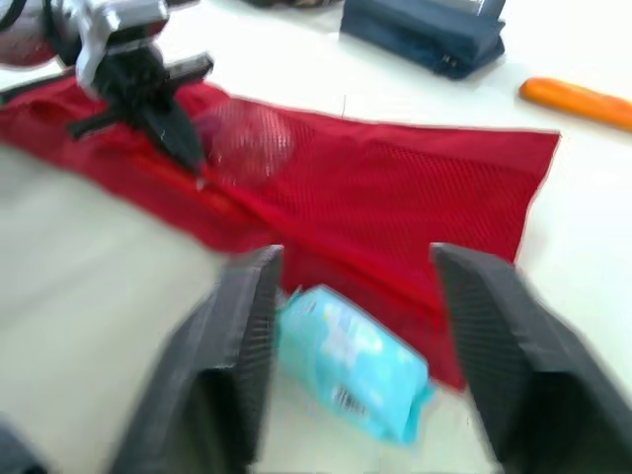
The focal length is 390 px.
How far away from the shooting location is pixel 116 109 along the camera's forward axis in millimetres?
295

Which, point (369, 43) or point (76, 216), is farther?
point (369, 43)

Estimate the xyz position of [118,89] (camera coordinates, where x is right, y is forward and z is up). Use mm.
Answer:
(-148, 283, 110)

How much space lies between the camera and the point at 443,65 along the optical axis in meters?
0.526

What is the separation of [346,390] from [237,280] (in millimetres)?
146

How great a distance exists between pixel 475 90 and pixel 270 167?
35.0cm

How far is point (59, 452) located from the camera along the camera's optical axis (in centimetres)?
17.4

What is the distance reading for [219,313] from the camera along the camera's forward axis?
6.7 centimetres

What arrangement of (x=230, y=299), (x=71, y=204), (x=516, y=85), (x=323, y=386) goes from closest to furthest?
(x=230, y=299)
(x=323, y=386)
(x=71, y=204)
(x=516, y=85)

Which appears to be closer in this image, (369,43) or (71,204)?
(71,204)

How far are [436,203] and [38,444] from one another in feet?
0.853

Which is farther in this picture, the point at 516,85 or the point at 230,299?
the point at 516,85

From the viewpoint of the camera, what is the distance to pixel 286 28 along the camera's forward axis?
585 millimetres

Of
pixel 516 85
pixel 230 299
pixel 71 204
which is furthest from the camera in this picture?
pixel 516 85

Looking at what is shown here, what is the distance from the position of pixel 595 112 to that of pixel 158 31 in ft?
1.671

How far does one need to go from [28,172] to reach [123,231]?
0.112 m

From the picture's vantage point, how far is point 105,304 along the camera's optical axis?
22.9cm

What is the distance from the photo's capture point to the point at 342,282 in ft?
0.801

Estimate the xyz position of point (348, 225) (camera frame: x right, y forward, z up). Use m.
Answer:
(0.020, 0.268, 0.008)

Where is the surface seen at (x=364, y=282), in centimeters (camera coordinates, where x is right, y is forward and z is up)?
(2.9, 24.1, -2.8)

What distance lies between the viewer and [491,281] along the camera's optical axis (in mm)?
73

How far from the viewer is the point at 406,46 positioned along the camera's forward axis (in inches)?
21.48

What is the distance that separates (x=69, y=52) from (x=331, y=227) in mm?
241
